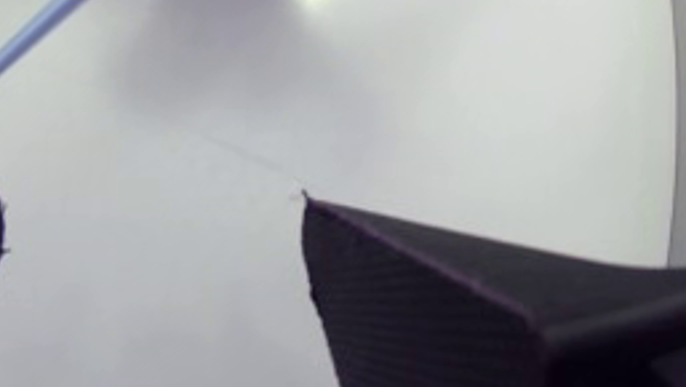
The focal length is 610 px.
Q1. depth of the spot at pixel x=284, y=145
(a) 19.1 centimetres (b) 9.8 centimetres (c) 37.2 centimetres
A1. (a)

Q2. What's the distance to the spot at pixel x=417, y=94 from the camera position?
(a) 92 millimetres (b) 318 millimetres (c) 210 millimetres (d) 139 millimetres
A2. (c)

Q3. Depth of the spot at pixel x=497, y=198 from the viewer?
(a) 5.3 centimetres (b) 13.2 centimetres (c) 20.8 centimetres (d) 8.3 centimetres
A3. (c)

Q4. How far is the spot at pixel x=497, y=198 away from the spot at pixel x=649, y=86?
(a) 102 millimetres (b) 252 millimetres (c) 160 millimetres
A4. (a)

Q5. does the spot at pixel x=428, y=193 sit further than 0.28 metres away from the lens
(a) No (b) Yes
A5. (a)

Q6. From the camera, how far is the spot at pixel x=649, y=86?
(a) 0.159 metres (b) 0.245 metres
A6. (b)

